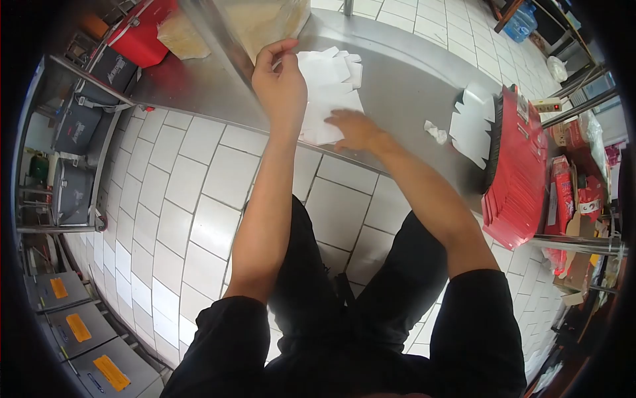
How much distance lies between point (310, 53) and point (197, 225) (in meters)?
0.745

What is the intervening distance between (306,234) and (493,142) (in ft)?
2.214

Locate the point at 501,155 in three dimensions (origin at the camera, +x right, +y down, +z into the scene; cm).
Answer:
(48.1, -10.6, 38.5)

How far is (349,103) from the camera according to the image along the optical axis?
0.510 metres

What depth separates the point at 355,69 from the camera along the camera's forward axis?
0.525 m

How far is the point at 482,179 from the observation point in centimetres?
50.3

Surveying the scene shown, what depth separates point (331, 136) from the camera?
1.668 ft

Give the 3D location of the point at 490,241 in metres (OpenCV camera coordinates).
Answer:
(0.733, 0.203, 0.652)

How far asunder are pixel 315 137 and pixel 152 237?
88.4cm

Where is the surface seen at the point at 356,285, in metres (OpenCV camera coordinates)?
(0.115, 0.313, 0.647)

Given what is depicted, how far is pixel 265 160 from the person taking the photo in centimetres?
25.5

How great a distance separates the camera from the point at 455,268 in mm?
218

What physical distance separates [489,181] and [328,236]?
57.4 centimetres

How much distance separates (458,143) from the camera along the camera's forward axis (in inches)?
20.05

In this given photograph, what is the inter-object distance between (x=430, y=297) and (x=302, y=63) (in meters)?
0.699

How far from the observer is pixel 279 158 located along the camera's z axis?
252 mm

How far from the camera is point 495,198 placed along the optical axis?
39.0 cm
